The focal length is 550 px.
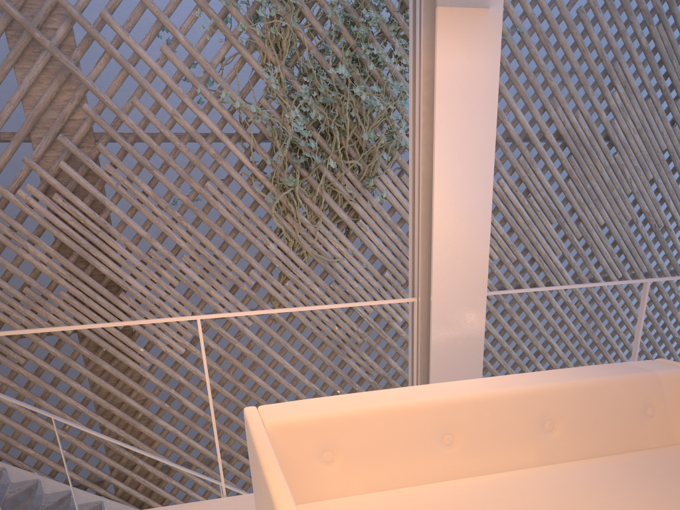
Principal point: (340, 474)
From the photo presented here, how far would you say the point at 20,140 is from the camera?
2.23 m

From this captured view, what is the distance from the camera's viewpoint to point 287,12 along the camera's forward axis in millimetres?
2335

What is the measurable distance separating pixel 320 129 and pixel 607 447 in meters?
2.25

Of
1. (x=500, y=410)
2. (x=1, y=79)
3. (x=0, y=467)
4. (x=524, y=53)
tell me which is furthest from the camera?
(x=524, y=53)

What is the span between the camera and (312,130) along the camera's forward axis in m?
2.53

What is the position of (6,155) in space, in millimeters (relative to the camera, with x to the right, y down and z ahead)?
(-1358, -1301, 2223)

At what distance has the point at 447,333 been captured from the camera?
4.58 feet

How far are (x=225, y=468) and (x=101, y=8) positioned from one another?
286cm

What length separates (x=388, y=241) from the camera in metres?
2.85

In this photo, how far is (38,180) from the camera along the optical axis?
11.5ft

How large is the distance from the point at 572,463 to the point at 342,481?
1.55 feet

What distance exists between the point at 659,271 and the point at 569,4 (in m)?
1.69

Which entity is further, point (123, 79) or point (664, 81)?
point (664, 81)

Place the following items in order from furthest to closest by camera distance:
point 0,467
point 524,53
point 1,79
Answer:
1. point 524,53
2. point 0,467
3. point 1,79

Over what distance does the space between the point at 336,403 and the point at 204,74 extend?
214 centimetres

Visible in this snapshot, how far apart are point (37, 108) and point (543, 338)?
4.00 m

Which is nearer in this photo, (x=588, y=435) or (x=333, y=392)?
(x=588, y=435)

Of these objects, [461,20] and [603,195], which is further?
[603,195]

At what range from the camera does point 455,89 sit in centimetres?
119

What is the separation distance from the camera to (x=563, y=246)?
3.22m

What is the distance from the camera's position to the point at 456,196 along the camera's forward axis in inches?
50.1

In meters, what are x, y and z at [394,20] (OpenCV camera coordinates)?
(0.25, -2.08, 2.50)

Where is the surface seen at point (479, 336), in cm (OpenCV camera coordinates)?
(36, -36, 142)
